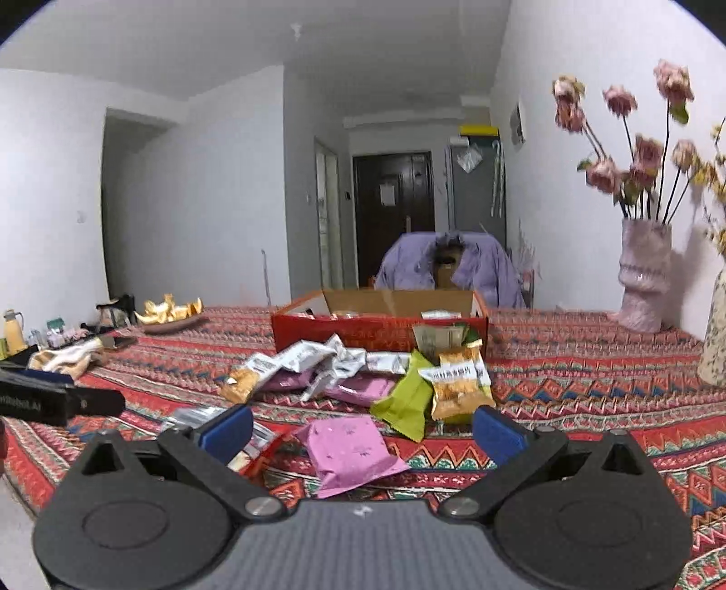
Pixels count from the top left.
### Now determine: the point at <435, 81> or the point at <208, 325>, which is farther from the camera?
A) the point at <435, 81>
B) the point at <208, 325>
A

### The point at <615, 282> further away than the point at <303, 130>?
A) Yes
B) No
B

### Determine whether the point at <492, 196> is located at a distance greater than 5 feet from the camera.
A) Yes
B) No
A

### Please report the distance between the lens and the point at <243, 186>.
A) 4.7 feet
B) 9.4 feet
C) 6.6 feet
B

